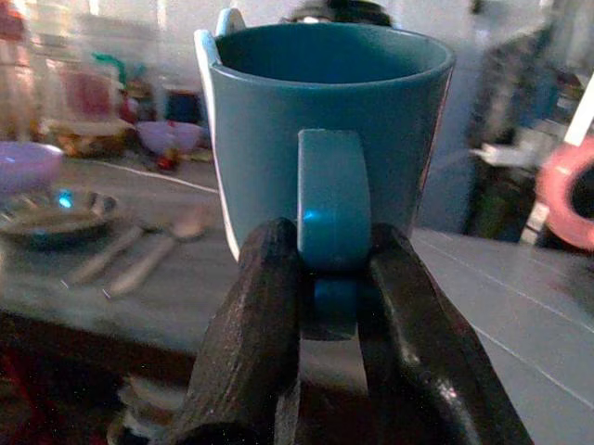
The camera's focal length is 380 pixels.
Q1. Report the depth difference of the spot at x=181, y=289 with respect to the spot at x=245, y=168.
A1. 11 inches

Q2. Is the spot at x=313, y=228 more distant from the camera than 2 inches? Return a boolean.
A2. True

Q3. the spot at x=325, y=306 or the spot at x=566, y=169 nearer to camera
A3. The spot at x=325, y=306

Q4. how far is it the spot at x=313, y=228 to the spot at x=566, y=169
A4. 21 inches

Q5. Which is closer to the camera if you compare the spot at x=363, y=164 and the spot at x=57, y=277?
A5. The spot at x=363, y=164

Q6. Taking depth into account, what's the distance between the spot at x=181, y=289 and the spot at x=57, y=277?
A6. 5 inches

